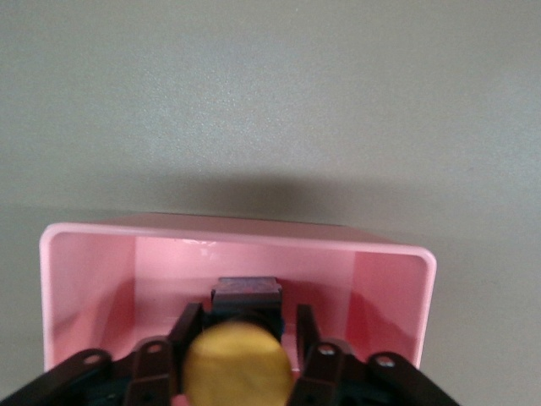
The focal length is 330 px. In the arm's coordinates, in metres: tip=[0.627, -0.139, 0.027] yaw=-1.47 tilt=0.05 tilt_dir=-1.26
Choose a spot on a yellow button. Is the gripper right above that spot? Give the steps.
Yellow button: at (238, 359)
Going straight down, the gripper lands at: (251, 323)
Offset right in the image ≈ -0.004 m
Offset up in the image ≈ 0.008 m, after correcting for the viewing angle (in raw pixels, the point is below the landing spot)
Image right, in the arm's axes = (cos(yaw), sin(yaw)) = (cos(-1.47), sin(-1.47)) = (0.101, -0.995)
Image up, in the arm's axes = (-sin(yaw), cos(yaw)) = (0.995, 0.101)
Move = offset right * image right + offset up * image up = -0.004 * (0.101, -0.995) + 0.008 * (0.995, 0.101) = (0.008, 0.005) m
Goal = tip + move = (0.627, -0.139) + (0.008, 0.005) = (0.635, -0.134) m
Length of the move = sqrt(0.008^2 + 0.005^2) = 0.009 m
Lined up (within 0.02 m)? 0.009 < 0.02, so yes
